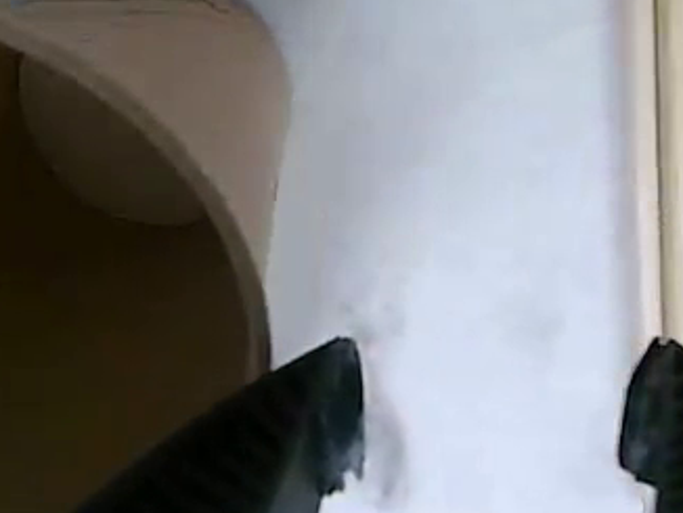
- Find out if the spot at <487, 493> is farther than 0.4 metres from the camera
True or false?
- False.
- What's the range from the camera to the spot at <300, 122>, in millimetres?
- 187 millimetres.
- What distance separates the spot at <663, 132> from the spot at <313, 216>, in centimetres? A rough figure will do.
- 7 centimetres.
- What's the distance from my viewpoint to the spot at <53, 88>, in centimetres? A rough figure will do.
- 19 centimetres.
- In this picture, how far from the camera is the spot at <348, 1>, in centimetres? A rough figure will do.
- 18 centimetres.
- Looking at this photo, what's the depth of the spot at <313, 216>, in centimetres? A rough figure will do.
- 20 centimetres.
